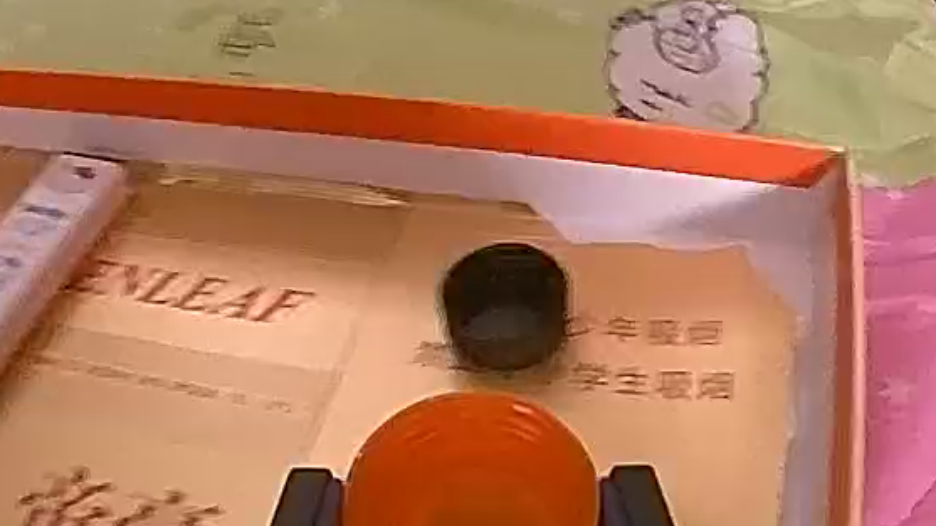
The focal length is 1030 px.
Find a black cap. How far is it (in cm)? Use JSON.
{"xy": [501, 298], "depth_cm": 23.8}
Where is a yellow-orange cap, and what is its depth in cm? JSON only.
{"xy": [473, 494], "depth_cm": 11.9}
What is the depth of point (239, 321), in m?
0.252
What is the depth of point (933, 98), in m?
0.292
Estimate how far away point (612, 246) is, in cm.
26.0
